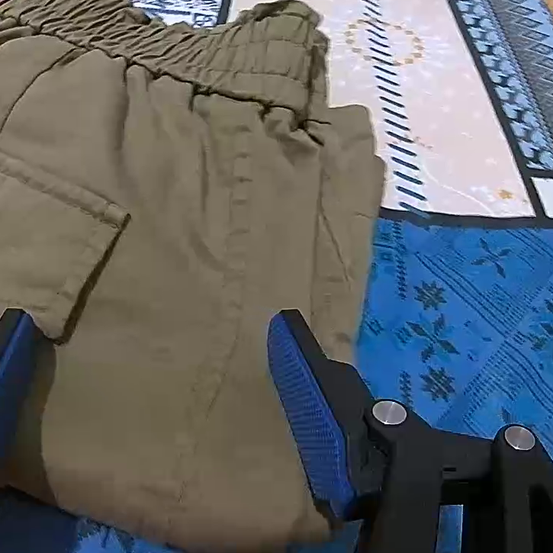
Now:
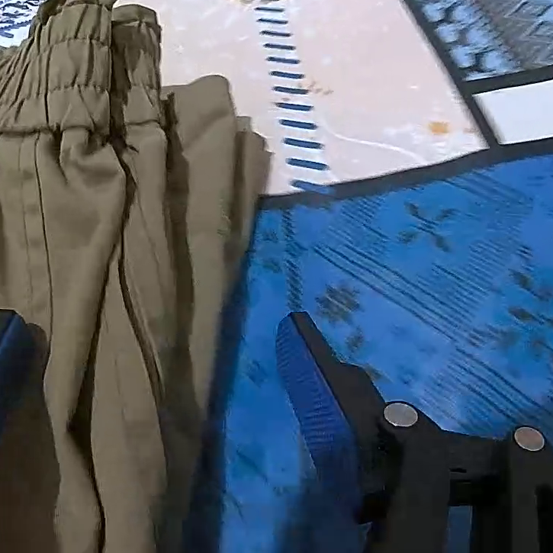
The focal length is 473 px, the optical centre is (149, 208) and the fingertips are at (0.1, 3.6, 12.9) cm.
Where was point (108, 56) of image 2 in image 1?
[309, 63]
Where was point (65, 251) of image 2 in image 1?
[267, 197]
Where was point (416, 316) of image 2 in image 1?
[481, 315]
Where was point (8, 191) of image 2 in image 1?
[216, 139]
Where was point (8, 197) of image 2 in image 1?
[216, 143]
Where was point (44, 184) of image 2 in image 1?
[256, 142]
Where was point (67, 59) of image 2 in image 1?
[283, 54]
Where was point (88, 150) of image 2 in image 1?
[292, 128]
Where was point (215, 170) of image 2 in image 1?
[362, 175]
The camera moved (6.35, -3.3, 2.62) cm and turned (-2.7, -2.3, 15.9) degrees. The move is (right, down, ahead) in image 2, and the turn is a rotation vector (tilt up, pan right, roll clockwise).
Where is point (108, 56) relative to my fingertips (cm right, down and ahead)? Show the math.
In image 1: (309, 63)
Lens distortion: significant, but it mostly cancels in the depth
Corrected for the turn = (309, 63) rotated by (2.7, 2.3, -15.9) degrees = (283, -6)
Shift in x = 283 - 108 = 175 px
Pixels from centre = 283 - 149 = 134 px
Depth = (focal length * move right - pixels from centre * move ahead) / shift = (473 * 6.35 - 134 * 2.62) / 175 = (3003.55 - 351.08) / 175 = 2652.47 / 175 = 15.2 cm
Right of the camera ~ -1.4 cm
Down from the camera ~ -5.0 cm
Offset = (right, down, depth) - fingertips = (-1.4, -5.0, 15.2) - (0.1, 3.6, 12.9) = (-1.5, -8.6, 2.3) cm
Would the fingertips close on that exact spot? no
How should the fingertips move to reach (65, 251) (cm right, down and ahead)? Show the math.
In image 1: (267, 197)
Lens distortion: small
Corrected for the turn = (267, 197) rotated by (2.7, 2.3, -15.9) degrees = (277, 140)
Shift in x = 277 - 65 = 212 px
Pixels from centre = 277 - 149 = 128 px
Depth = (focal length * move right - pixels from centre * move ahead) / shift = (473 * 6.35 - 128 * 2.62) / 212 = (3003.55 - 335.36) / 212 = 2668.19 / 212 = 12.6 cm
Right of the camera = (x - centre x) * depth / focal length = (65 - 149) * 12.6 / 473 = -2.2 cm
Down from the camera = (y - centre y) * depth / focal length = (251 - 208) * 12.6 / 473 = 1.1 cm
Offset = (right, down, depth) - fingertips = (-2.2, 1.1, 12.6) - (0.1, 3.6, 12.9) = (-2.3, -2.5, -0.3) cm
Would the fingertips close on that exact spot? no
